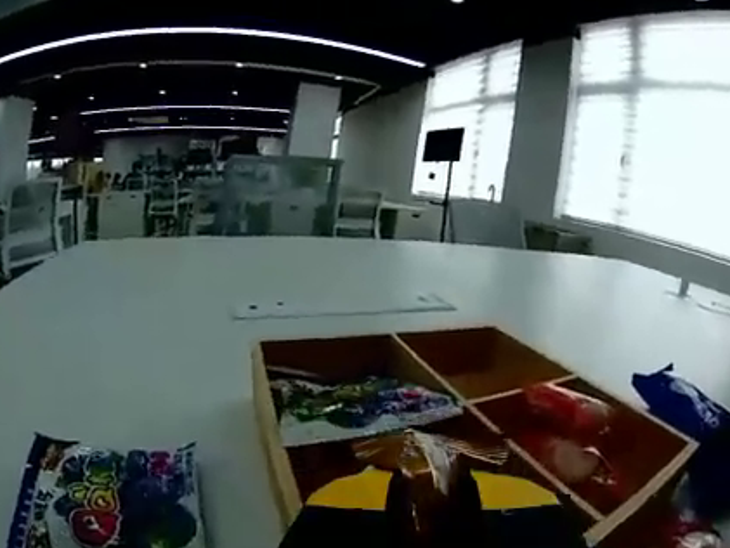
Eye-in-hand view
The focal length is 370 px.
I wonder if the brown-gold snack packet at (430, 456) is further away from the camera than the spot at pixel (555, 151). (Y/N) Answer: N
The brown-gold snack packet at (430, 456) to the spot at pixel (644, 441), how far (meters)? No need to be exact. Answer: Estimated: 0.15 m.
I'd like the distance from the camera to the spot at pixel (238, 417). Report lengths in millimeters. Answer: Close to 219 mm.
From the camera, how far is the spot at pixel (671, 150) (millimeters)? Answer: Roughly 1654 mm.
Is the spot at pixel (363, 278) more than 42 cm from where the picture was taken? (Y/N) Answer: Y
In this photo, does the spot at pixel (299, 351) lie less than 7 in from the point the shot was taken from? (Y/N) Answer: N
